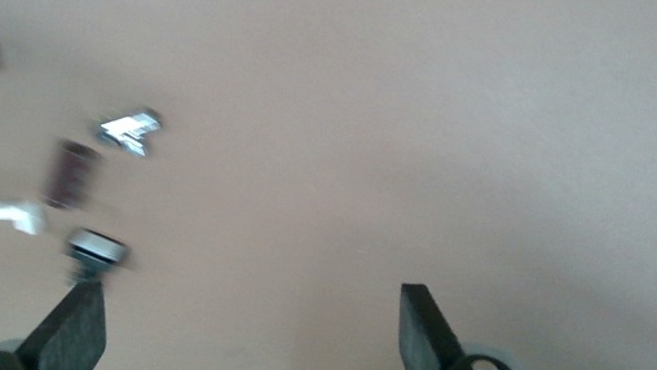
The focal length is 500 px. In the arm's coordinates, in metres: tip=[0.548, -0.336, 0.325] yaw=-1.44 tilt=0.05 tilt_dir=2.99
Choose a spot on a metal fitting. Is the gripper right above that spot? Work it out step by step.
Metal fitting: pixel (132, 128)
Going straight down, the gripper lands at: (278, 138)
Offset right in the picture ≈ -0.139 m
Offset up in the picture ≈ 0.015 m
Picture right, in the arm's axes = (cos(yaw), sin(yaw)) = (cos(-1.44), sin(-1.44)) = (0.130, -0.991)
Picture up, in the arm's axes = (-sin(yaw), cos(yaw)) = (0.991, 0.130)
Move = offset right × picture right + offset up × picture up = -0.139 × (0.130, -0.991) + 0.015 × (0.991, 0.130) = (-0.003, 0.140) m
Goal = tip + move = (0.548, -0.336) + (-0.003, 0.140) = (0.545, -0.196) m
Length of the move = √((-0.003)² + 0.140²) = 0.140 m
Lined up (within 0.02 m)? 0.140 ≥ 0.02, so no
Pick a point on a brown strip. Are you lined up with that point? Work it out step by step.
Brown strip: pixel (73, 175)
Going straight down, the gripper lands at: (278, 138)
Offset right in the picture ≈ -0.197 m
Offset up in the picture ≈ -0.028 m
Picture right, in the arm's axes = (cos(yaw), sin(yaw)) = (cos(-1.44), sin(-1.44)) = (0.130, -0.991)
Picture up, in the arm's axes = (-sin(yaw), cos(yaw)) = (0.991, 0.130)
Move = offset right × picture right + offset up × picture up = -0.197 × (0.130, -0.991) + (-0.028) × (0.991, 0.130) = (-0.053, 0.192) m
Goal = tip + move = (0.548, -0.336) + (-0.053, 0.192) = (0.495, -0.144) m
Length of the move = √((-0.053)² + 0.192²) = 0.199 m
Lined up (within 0.02 m)? 0.199 ≥ 0.02, so no
